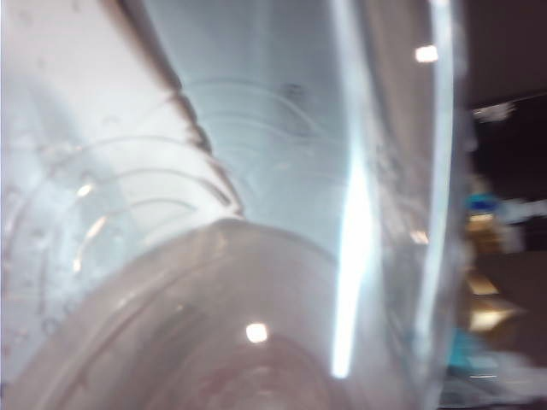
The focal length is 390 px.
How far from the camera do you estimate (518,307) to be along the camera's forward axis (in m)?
0.554

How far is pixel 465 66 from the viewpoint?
1.623 ft

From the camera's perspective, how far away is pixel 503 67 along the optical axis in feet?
1.549

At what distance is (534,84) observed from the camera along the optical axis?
460 millimetres

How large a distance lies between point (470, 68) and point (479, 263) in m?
0.269

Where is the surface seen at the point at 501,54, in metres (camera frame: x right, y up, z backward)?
(0.268, 0.180, -0.469)

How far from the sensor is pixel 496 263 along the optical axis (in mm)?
552

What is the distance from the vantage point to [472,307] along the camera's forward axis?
1.434 feet

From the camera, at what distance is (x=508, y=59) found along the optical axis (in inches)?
18.37

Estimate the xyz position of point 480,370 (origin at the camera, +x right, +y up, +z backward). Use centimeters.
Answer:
(18.2, -15.0, -35.1)

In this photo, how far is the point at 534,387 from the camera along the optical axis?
335mm

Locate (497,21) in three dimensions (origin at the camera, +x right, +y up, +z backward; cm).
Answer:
(25.9, 21.6, -46.1)

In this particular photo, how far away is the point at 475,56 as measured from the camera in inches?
19.10

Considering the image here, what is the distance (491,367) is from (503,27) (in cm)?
37.9
